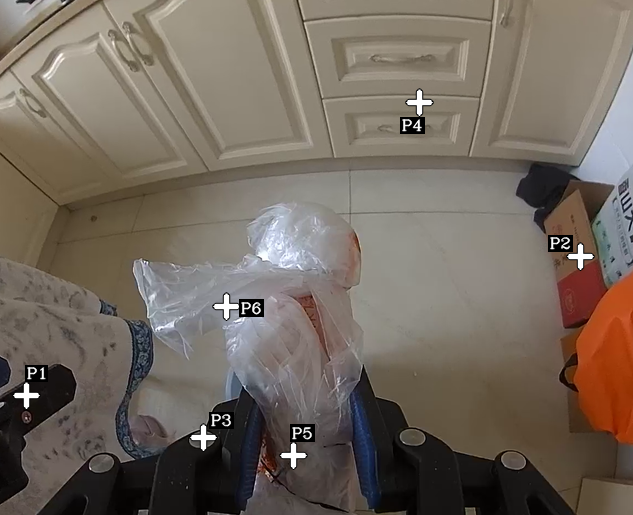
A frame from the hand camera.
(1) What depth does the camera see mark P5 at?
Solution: about 9.4cm
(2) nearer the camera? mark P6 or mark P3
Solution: mark P3
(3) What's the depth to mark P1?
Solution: about 8.8cm
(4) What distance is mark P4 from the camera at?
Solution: about 74.7cm
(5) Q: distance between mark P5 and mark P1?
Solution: about 10.8cm
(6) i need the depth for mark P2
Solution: about 64.0cm
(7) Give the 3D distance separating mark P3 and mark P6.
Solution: about 4.1cm
